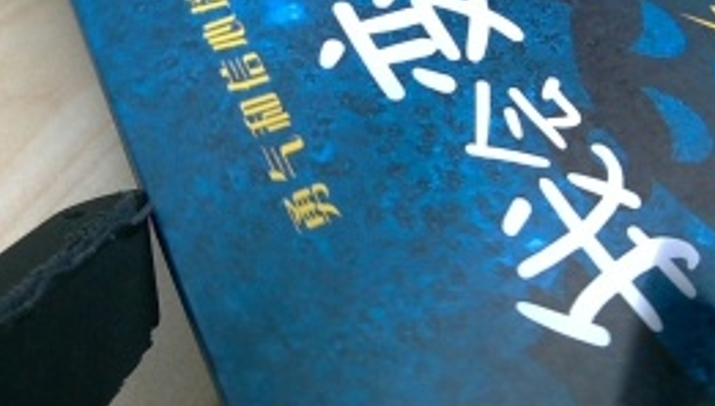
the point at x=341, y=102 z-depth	100 mm
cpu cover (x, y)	not in frame
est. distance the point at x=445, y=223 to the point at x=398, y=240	8 mm
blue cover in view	yes
